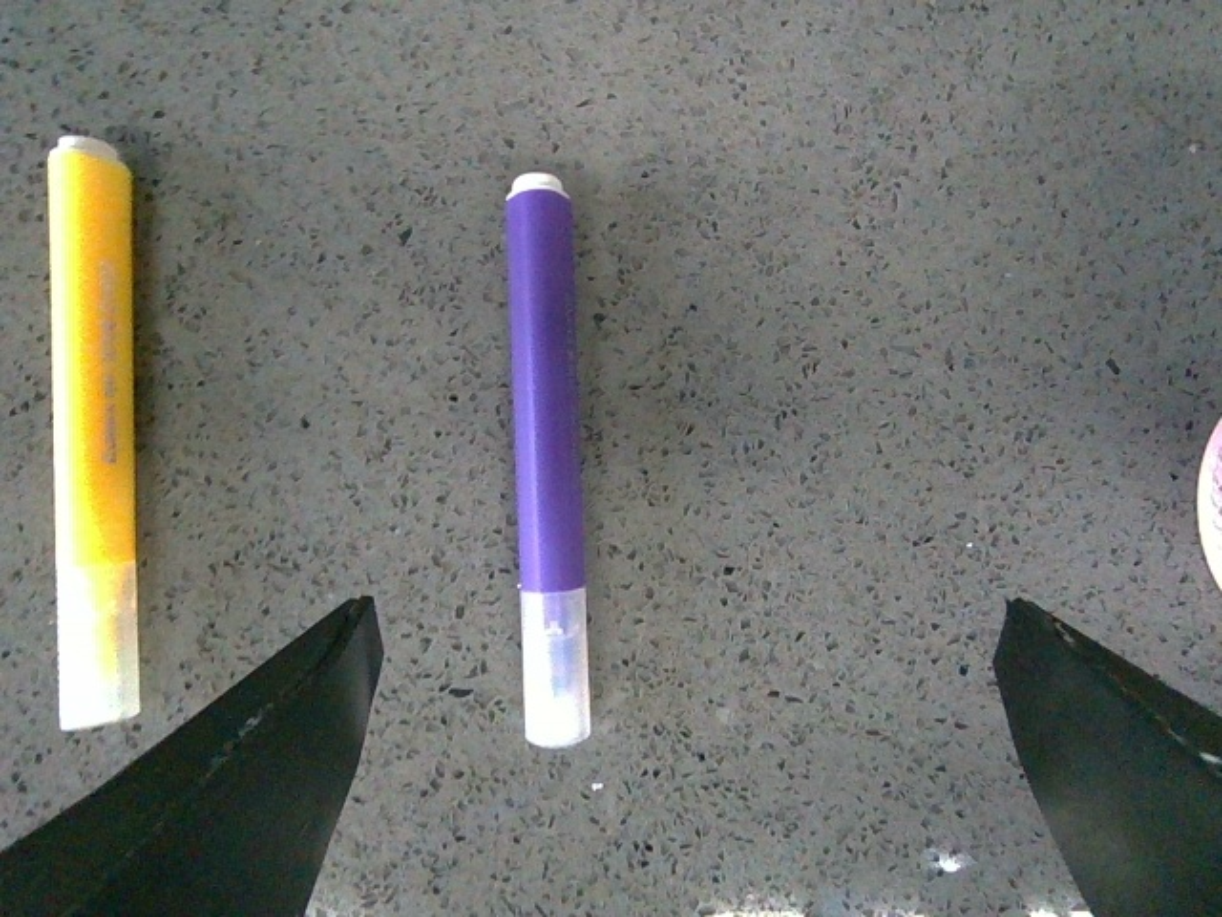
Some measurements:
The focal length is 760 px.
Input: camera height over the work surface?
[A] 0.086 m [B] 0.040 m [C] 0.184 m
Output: [C]
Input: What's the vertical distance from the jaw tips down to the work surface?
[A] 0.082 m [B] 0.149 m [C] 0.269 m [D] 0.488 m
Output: [A]
